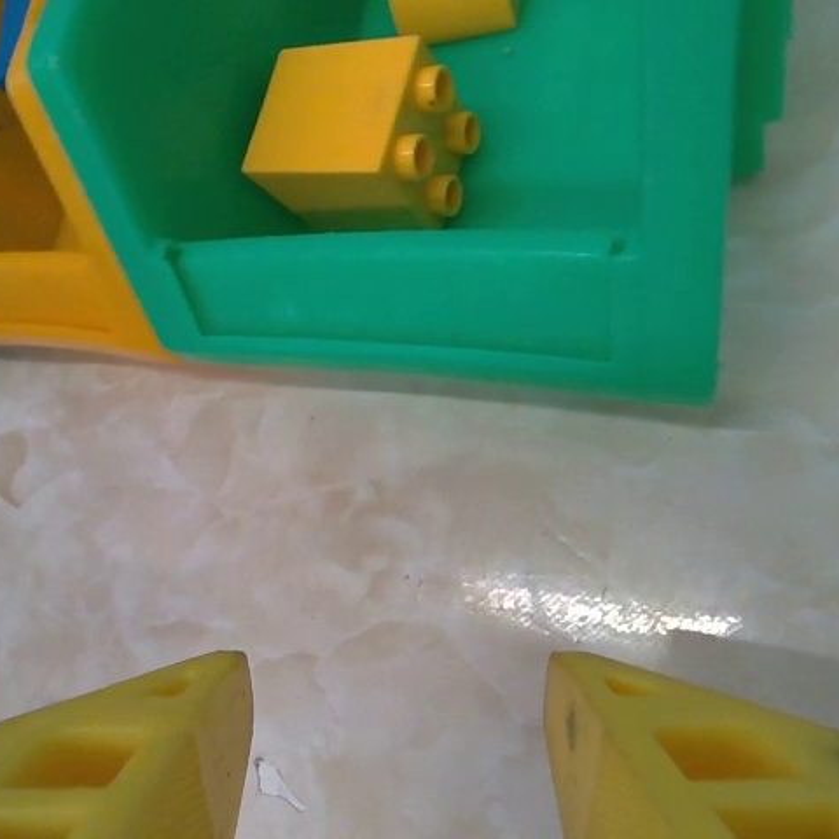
- how far left right up down to get on the green container near column 575, row 271
In inches, please.
- To face the green container near column 575, row 271 head-on, the hand should translate 1.1 inches to the right and 1.9 inches up.
- In end-effector terms, how much left/right and up/down until the tool tip points at the yellow lego near column 366, row 135? In inches, please.
- Lining the jaws up with the yellow lego near column 366, row 135 requires a translation of 0.2 inches to the left and 2.6 inches up.
- Where along the depth axis is the green container near column 575, row 271, counting from the camera? In inches, please.
- From the viewpoint of this photo, the green container near column 575, row 271 is 4.1 inches away.
